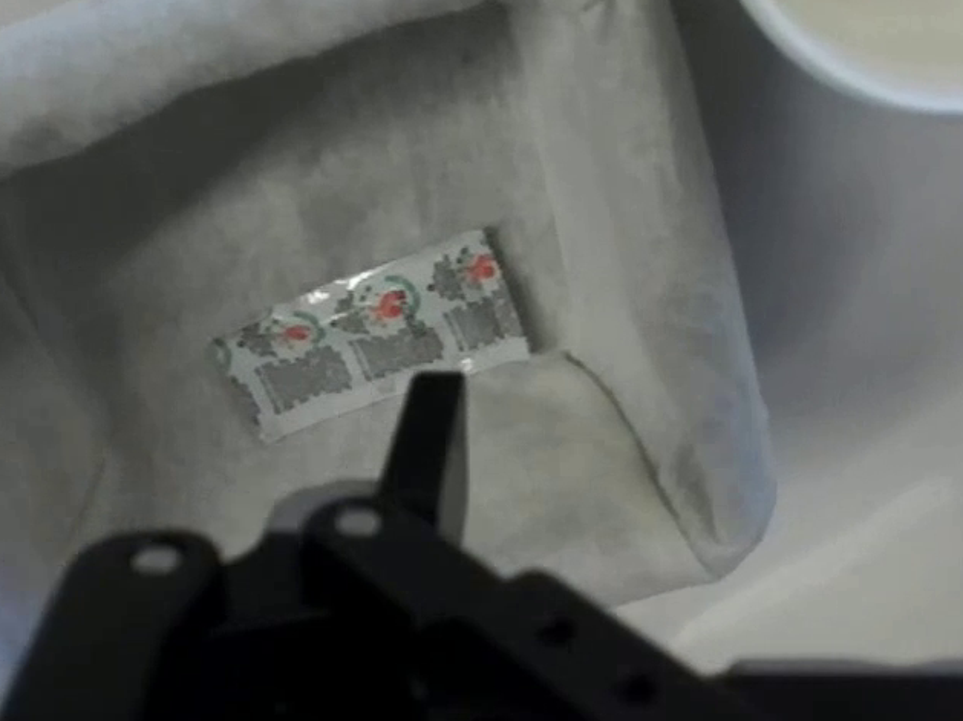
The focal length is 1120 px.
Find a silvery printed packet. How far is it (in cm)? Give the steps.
Position in the image: (417, 314)
Endpoints: (238, 384), (509, 291)
Apparent span = sqrt((509 - 238)^2 + (384 - 291)^2) = 287 px
Physical span ≈ 7.2 cm
Depth = focal length * physical span / apparent span = 1120 * 7.2 / 287 = 28.1 cm
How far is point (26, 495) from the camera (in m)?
0.26
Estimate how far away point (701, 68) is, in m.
0.27
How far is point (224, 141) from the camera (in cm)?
25.9
